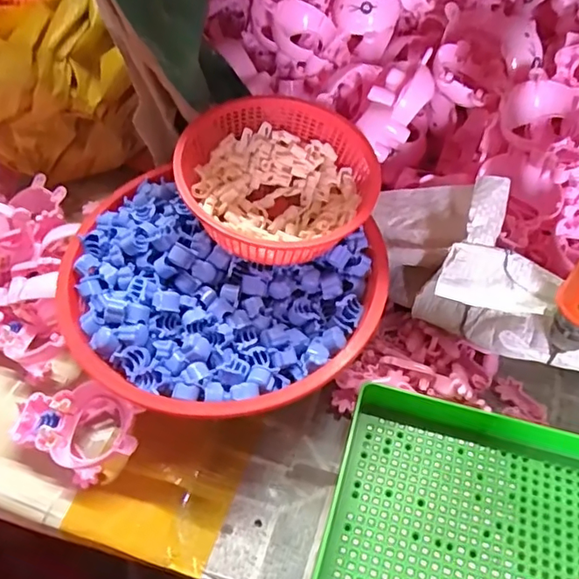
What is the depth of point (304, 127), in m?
0.357
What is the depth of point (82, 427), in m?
0.365
